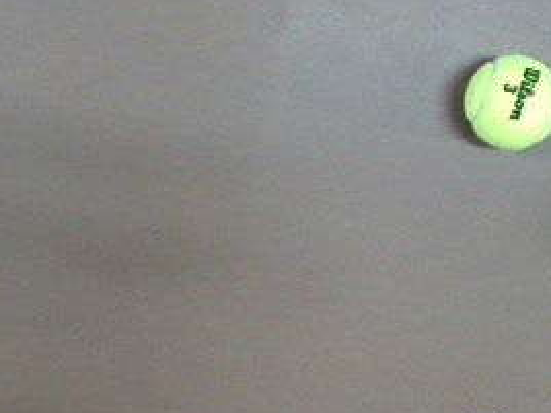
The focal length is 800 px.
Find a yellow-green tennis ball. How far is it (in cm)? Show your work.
Position in the image: (515, 95)
Edge pixels: (511, 56), (511, 148)
Size in the image = 148 - 56 = 92 px
Real size ~ 6.7 cm
Depth = focal length * real size / size in the image = 800 * 6.7 / 92 = 58.3 cm
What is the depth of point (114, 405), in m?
0.636
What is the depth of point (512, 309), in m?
0.627
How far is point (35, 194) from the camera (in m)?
0.622
